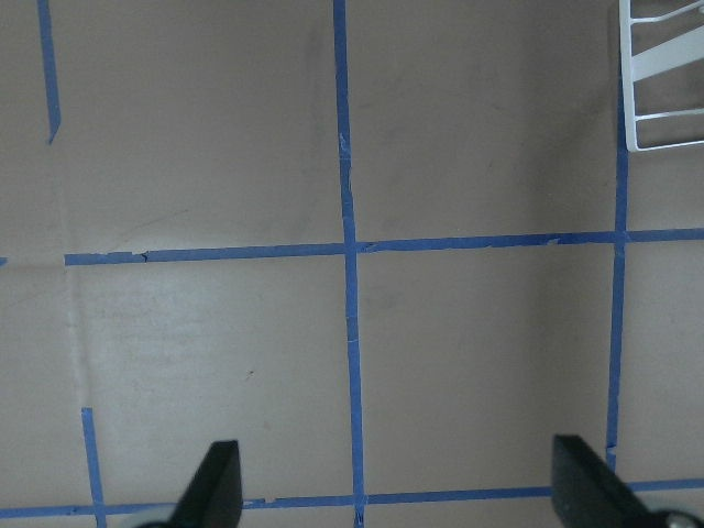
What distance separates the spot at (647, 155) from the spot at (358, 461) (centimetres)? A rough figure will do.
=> 38
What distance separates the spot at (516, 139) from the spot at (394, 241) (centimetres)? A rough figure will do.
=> 14
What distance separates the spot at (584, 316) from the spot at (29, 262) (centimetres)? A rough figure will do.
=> 50
